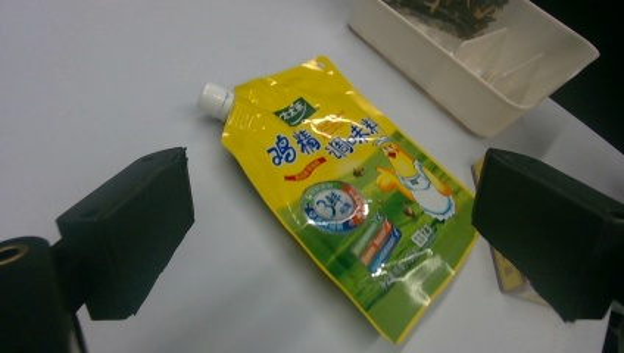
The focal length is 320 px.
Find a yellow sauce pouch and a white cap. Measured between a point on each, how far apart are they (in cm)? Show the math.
Yellow sauce pouch: at (371, 206), depth ≈ 20.3 cm
White cap: at (215, 97), depth ≈ 20.9 cm
Difference in the image plane ≈ 12.3 cm
Depth difference = 20.9 − 20.3 = 0.6 cm
Distance = √(difference in the image plane² + depth difference²) = √(12.3² + 0.6²) = 12.3 cm
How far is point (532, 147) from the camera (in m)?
0.355
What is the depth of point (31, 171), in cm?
16.8
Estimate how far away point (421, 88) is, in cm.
34.8
